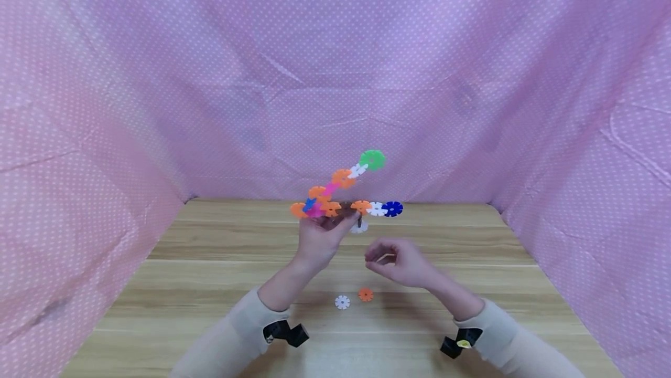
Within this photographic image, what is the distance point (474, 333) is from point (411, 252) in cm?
15.7

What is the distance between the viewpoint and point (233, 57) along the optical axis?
51.9 centimetres

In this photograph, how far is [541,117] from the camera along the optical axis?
1.949 ft

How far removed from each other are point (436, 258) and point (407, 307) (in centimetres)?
15.8

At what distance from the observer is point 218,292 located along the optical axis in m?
0.550

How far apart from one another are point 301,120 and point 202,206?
0.442 meters

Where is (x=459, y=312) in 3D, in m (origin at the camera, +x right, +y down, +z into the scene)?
(0.193, 0.220, 0.391)

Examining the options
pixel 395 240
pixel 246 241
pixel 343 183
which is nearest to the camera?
pixel 343 183

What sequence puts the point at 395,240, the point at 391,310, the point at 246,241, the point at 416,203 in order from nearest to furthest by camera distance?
the point at 395,240
the point at 391,310
the point at 246,241
the point at 416,203

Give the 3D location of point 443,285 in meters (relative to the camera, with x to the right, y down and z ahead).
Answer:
(0.169, 0.173, 0.392)

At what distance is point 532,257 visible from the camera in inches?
25.52

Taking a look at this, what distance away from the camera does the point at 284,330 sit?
0.354m

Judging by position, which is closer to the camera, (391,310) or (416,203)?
(391,310)

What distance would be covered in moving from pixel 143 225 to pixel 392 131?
2.175ft

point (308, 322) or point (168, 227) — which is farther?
point (168, 227)

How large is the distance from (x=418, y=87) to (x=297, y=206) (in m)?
0.395

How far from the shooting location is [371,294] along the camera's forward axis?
0.552 m

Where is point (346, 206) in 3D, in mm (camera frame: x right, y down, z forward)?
(11, 28, 359)

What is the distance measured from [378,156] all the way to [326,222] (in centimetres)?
15.9

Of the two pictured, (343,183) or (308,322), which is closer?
(343,183)

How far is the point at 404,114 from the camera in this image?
1.872 feet

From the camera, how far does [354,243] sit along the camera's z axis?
2.260 ft

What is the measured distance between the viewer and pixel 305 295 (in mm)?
553
